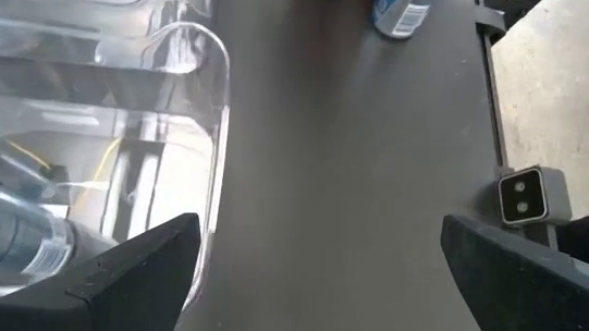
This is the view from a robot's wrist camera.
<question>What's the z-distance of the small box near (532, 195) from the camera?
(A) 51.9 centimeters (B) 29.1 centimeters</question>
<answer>(B) 29.1 centimeters</answer>
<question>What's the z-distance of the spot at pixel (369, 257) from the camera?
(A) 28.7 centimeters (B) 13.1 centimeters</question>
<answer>(A) 28.7 centimeters</answer>
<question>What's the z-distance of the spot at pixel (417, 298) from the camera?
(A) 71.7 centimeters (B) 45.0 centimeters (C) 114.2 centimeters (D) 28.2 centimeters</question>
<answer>(D) 28.2 centimeters</answer>
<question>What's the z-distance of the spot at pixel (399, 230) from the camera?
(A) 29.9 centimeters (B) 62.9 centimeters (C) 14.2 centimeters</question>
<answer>(A) 29.9 centimeters</answer>
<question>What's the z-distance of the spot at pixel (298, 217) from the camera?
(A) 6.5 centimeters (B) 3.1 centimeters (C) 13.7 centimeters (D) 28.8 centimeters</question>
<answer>(D) 28.8 centimeters</answer>
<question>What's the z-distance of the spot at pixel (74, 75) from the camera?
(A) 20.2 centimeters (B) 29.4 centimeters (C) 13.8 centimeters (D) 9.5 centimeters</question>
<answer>(B) 29.4 centimeters</answer>
